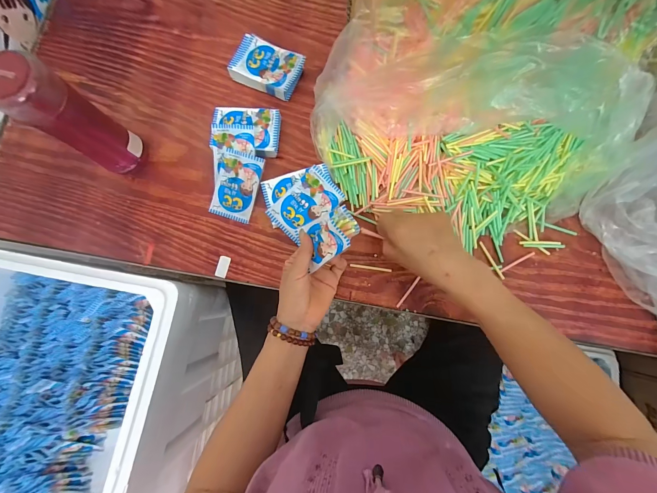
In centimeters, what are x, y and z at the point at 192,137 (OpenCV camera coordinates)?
(-22.8, -18.4, 48.6)

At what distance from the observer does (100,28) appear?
1.727 feet

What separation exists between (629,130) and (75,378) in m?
0.927

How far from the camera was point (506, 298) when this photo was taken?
0.305 m

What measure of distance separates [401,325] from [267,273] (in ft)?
2.329

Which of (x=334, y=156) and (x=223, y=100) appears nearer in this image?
(x=334, y=156)

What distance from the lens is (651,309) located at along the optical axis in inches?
15.78

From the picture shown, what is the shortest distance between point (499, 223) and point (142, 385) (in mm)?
558

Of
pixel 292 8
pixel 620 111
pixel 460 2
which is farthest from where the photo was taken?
pixel 292 8

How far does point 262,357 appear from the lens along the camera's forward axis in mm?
363

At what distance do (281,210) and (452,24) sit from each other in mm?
352

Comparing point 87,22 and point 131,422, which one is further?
point 87,22

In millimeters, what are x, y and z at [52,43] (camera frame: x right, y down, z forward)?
(-505, -372, 529)

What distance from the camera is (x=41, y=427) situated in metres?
0.512

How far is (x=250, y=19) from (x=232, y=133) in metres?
0.249

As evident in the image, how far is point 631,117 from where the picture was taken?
0.352 metres

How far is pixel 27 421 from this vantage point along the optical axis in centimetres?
51.7

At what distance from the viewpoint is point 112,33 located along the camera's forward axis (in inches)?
20.60

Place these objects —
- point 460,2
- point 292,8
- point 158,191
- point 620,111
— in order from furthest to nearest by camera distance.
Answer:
point 292,8 > point 158,191 > point 460,2 > point 620,111

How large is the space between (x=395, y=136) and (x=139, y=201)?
0.418 meters

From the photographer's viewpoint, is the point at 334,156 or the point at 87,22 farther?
the point at 87,22

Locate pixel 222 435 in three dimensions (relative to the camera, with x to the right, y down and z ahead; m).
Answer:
(-0.121, 0.216, 0.331)

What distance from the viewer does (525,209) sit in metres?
0.431
